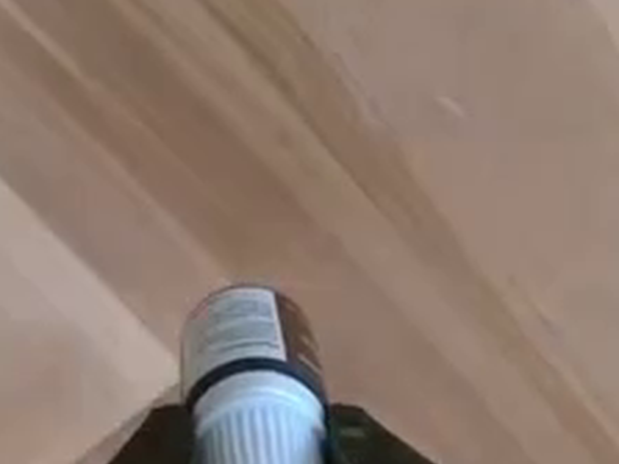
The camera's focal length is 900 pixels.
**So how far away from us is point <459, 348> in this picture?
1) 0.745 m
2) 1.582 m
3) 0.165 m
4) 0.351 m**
3

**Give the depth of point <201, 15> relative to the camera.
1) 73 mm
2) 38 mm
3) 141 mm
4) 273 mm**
3

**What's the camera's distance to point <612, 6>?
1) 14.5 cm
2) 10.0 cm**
1

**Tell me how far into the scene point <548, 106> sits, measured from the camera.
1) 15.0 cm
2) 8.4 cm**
1

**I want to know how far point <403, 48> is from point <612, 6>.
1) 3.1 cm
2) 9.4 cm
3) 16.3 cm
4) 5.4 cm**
1

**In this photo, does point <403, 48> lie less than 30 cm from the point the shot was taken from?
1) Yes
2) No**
1

